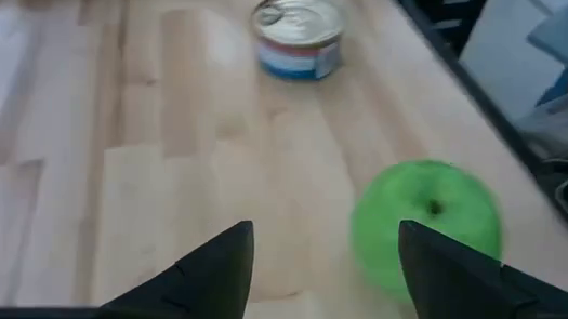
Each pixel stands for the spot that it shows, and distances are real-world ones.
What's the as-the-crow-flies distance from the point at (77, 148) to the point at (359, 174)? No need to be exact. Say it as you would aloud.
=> Nine inches
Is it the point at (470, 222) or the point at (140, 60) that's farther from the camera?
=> The point at (140, 60)
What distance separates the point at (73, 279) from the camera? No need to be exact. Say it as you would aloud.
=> Eight inches
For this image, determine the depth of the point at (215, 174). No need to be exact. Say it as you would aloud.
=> Ten inches
